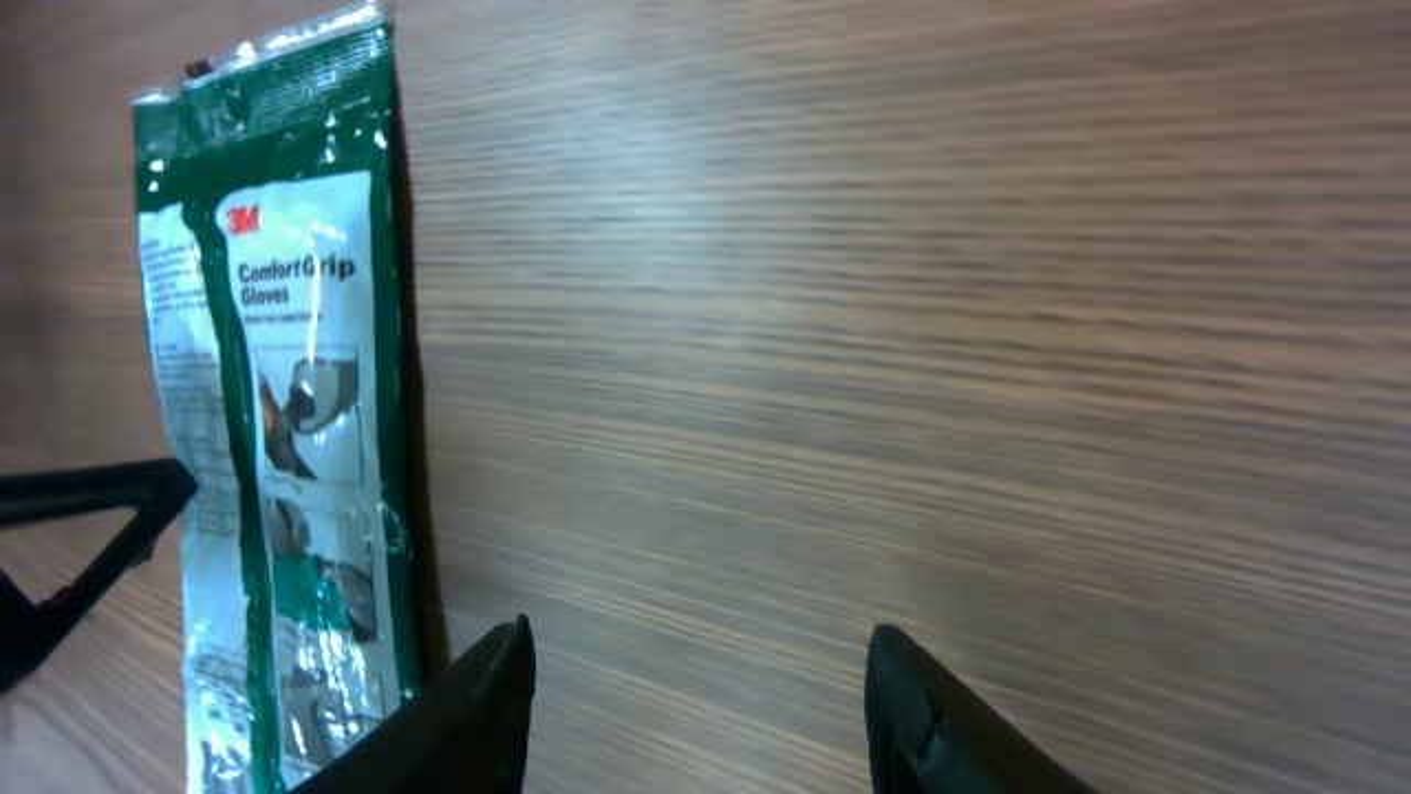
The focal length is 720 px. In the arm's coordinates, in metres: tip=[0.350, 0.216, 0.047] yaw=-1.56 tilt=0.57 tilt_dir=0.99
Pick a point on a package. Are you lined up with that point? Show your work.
Package: pixel (267, 201)
Going straight down, the gripper lands at: (835, 534)
Gap right in the image ≈ -0.182 m
Gap up in the image ≈ 0.079 m
Image right, in the arm's axes = (cos(yaw), sin(yaw)) = (cos(-1.56), sin(-1.56)) = (0.011, -1.000)
Image up, in the arm's axes = (-sin(yaw), cos(yaw)) = (1.000, 0.011)
Move = gap right · image right + gap up · image up = -0.182 · (0.011, -1.000) + 0.079 · (1.000, 0.011) = (0.077, 0.183) m
New position = tip + move = (0.350, 0.216) + (0.077, 0.183) = (0.427, 0.399) m
Distance to move = √(0.077² + 0.183²) = 0.199 m
Lined up (within 0.02 m)? 0.199 ≥ 0.02, so no
